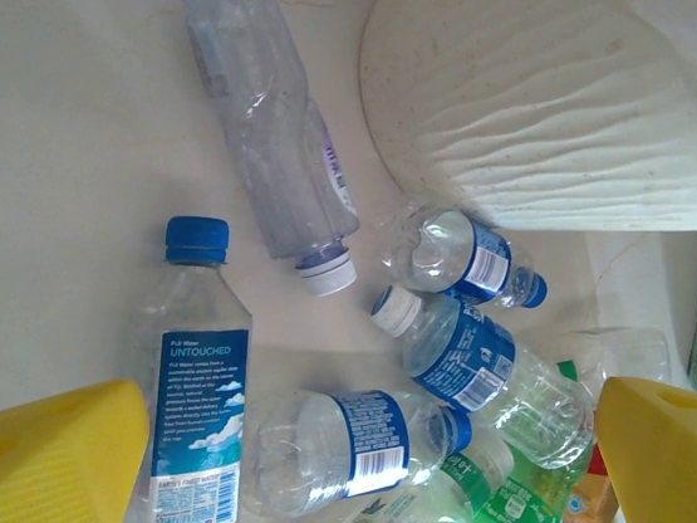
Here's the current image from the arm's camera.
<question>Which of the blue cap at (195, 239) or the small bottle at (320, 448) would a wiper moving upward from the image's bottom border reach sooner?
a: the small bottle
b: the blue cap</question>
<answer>a</answer>
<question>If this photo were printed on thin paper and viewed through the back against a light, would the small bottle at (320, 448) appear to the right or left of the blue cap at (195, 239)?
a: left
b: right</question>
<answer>a</answer>
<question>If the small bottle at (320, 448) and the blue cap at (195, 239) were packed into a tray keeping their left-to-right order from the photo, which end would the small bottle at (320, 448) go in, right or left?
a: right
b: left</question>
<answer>a</answer>
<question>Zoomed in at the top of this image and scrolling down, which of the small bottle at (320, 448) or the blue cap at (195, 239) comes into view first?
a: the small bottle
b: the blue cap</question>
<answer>b</answer>
